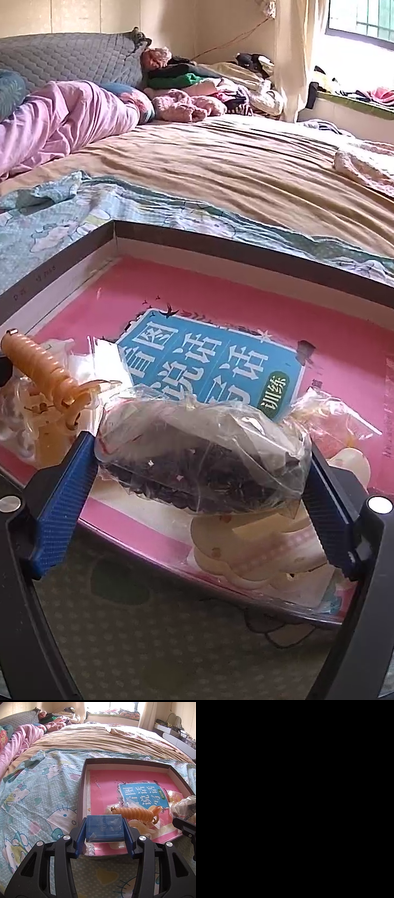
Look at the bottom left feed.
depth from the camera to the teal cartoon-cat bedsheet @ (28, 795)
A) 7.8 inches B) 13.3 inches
A
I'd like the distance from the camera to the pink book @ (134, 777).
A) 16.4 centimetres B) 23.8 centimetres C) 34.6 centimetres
B
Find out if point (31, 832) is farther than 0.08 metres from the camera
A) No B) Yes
B
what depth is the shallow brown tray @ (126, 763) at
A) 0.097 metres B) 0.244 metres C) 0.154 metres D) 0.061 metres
B
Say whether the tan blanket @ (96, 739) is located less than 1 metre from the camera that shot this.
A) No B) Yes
B
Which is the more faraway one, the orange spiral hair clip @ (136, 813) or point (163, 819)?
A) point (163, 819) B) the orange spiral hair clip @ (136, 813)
A
